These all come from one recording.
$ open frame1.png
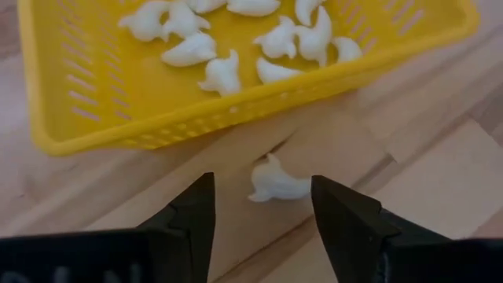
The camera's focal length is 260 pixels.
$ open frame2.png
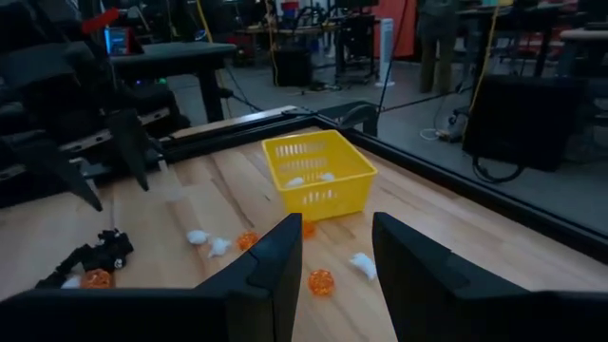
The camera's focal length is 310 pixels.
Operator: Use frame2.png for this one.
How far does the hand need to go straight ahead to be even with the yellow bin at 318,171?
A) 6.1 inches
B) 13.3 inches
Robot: B
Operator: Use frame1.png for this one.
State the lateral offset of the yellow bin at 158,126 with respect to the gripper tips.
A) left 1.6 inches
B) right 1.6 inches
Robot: A
